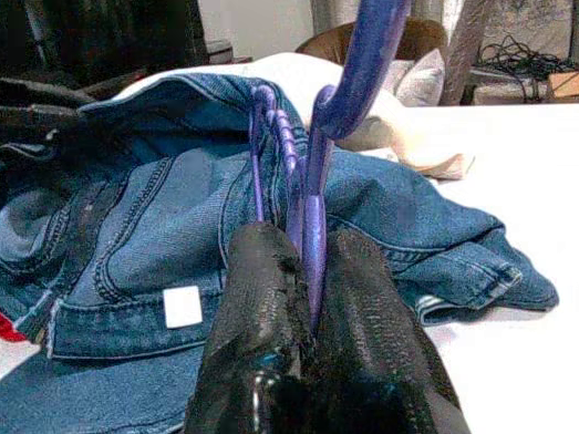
Point [3, 148] is how far from the camera? Reply in plain English.
Answer: The estimated depth of point [3, 148] from the camera is 0.290 m.
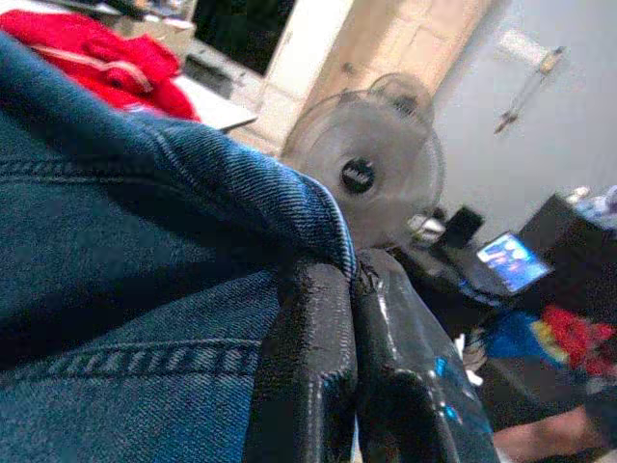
Point [219, 341] is how far from the camera? Reply in plain English.
Answer: The estimated depth of point [219, 341] from the camera is 0.097 m.
